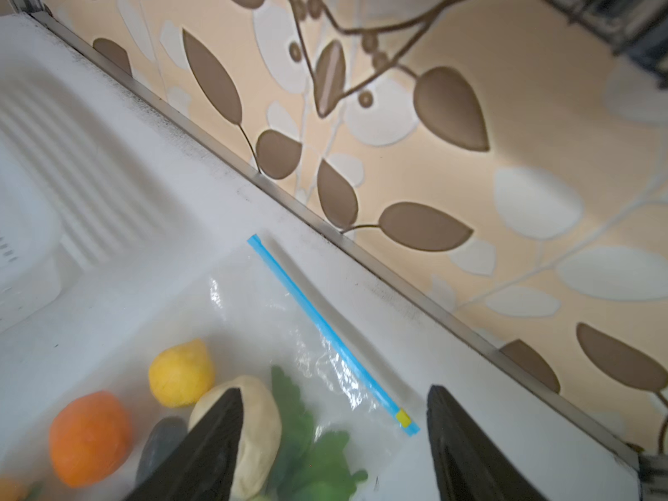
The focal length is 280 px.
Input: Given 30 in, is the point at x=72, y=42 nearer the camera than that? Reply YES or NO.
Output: YES
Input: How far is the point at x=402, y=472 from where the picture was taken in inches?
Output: approximately 11.5 in
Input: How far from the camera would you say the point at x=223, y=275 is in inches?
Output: approximately 13.3 in
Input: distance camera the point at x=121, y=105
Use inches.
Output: approximately 16.5 in
